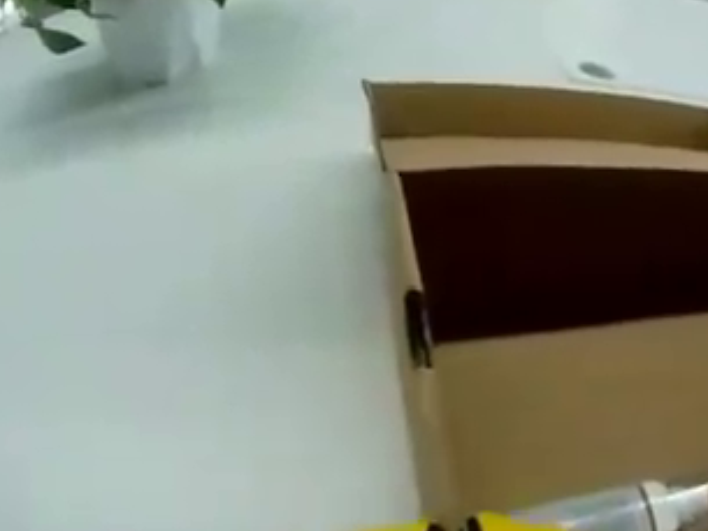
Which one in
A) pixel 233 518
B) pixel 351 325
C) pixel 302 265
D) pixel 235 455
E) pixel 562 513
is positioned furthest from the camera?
pixel 302 265

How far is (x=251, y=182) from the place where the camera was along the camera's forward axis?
0.348 metres

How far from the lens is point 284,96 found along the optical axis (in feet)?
1.431

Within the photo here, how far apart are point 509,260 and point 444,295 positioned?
0.036 metres

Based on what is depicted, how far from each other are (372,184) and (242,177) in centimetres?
9.7

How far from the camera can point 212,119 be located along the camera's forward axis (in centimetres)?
41.8

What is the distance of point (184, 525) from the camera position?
18.8 cm

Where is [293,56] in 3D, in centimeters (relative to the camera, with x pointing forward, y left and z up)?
(50.0, 7.3, 22.6)

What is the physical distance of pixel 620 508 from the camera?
0.147m

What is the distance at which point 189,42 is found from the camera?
470mm

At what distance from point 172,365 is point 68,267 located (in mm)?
132

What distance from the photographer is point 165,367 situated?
245 millimetres

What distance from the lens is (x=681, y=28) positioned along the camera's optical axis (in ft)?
2.050

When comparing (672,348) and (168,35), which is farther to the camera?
(168,35)

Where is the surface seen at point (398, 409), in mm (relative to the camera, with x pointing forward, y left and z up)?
(220, -19, -66)

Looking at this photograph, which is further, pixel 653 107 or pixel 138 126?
pixel 138 126

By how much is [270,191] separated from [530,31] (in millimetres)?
427

